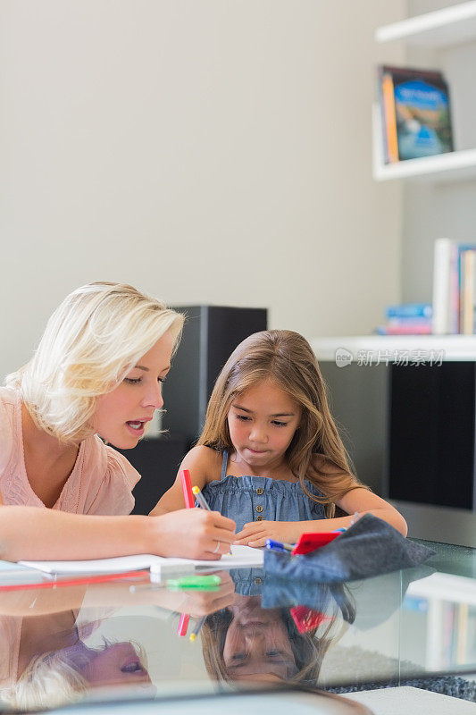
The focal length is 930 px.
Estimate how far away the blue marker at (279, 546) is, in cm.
99.4
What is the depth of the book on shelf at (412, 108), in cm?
293.4
